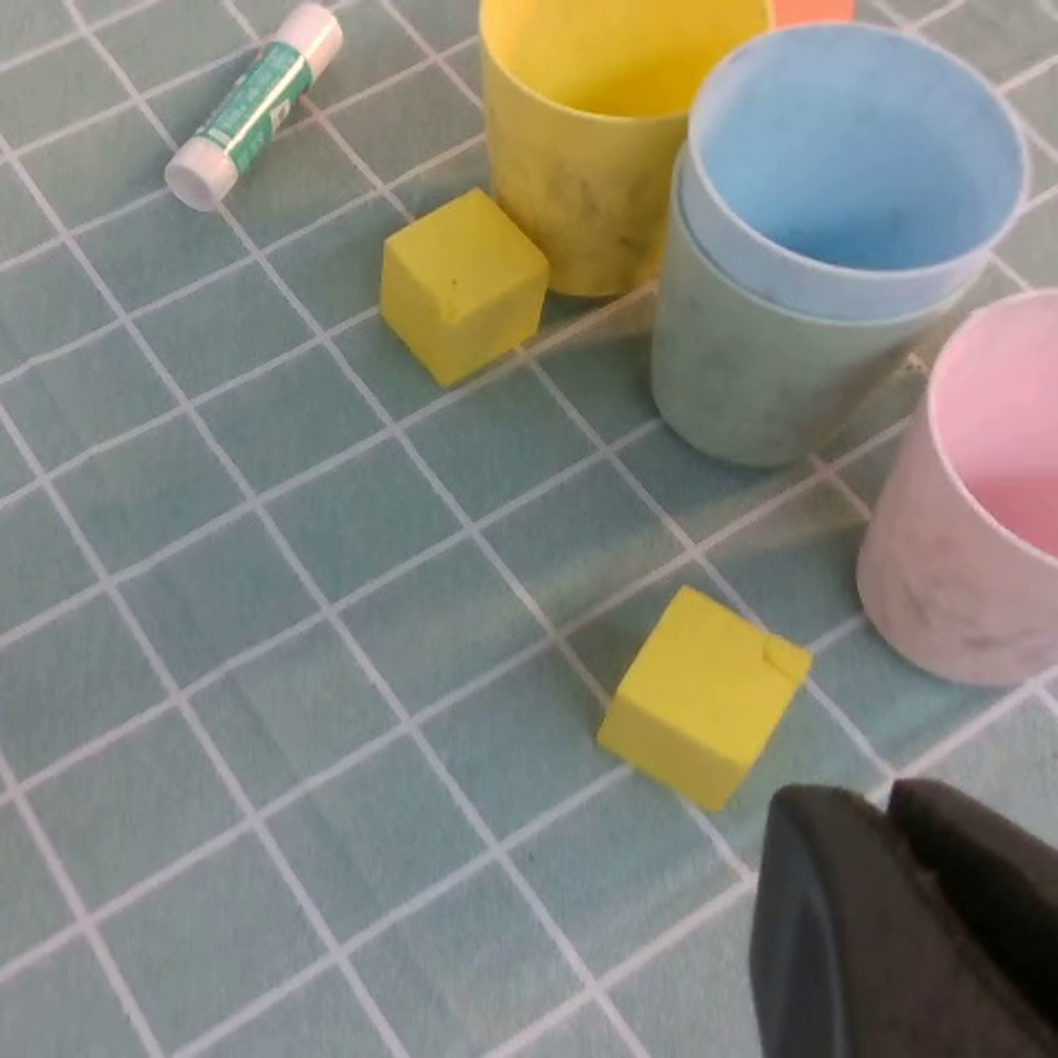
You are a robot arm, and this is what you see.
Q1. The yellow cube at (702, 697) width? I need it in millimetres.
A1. 36 millimetres

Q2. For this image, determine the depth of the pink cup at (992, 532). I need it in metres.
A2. 0.288 metres

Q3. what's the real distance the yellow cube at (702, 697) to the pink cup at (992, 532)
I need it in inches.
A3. 2.9 inches

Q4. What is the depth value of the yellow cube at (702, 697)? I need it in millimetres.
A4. 317 millimetres

